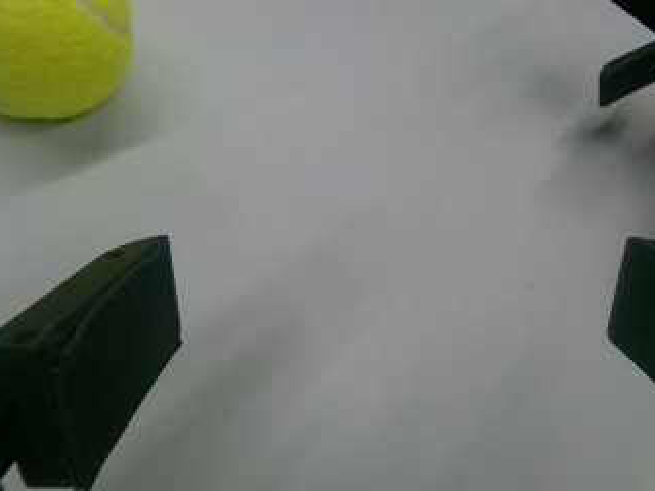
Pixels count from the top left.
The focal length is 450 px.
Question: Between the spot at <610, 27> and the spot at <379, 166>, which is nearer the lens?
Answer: the spot at <379, 166>

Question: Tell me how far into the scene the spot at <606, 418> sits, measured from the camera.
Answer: 18.0 centimeters

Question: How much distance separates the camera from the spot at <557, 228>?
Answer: 23.0 centimeters

